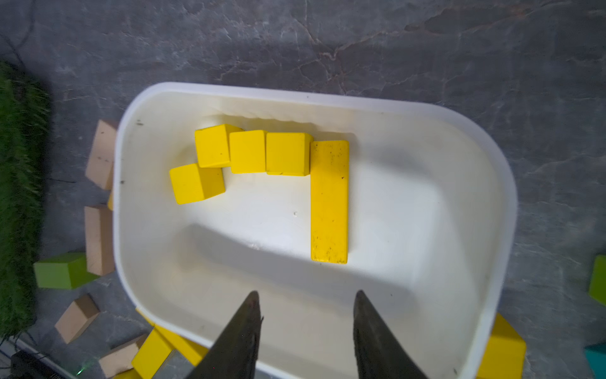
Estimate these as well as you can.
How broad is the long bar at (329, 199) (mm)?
29
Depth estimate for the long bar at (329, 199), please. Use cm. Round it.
17
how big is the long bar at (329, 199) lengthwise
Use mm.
90
